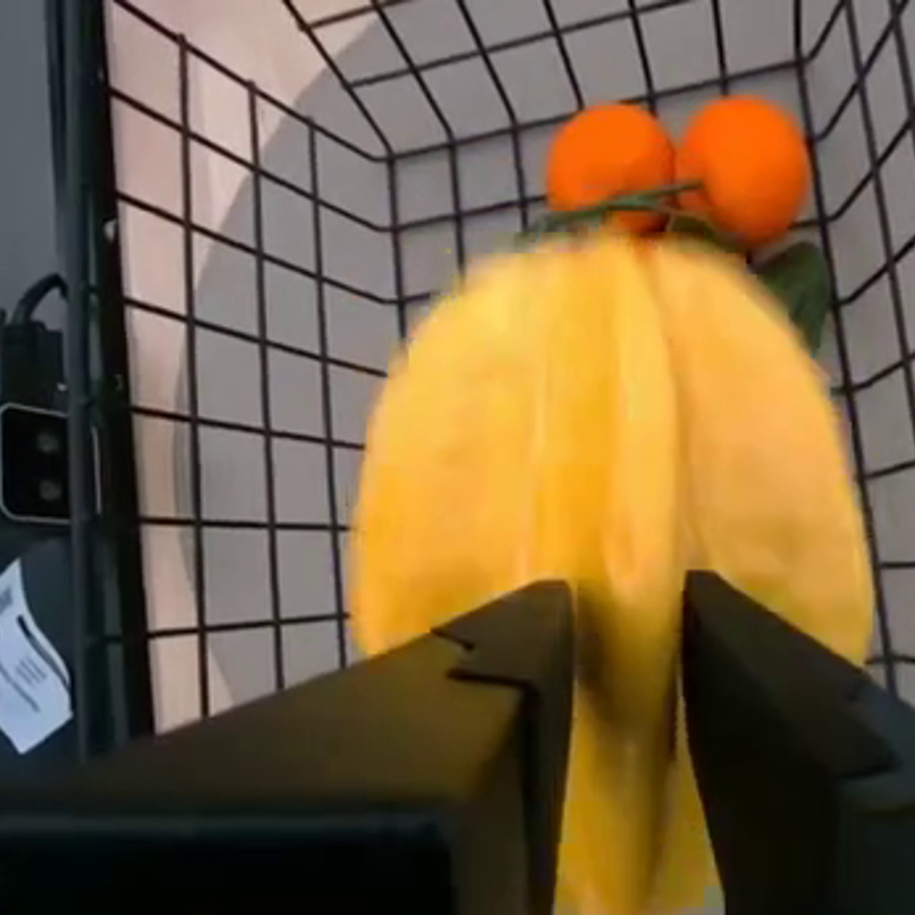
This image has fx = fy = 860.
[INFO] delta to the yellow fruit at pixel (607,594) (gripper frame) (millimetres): left: 2, up: 8 and back: 8
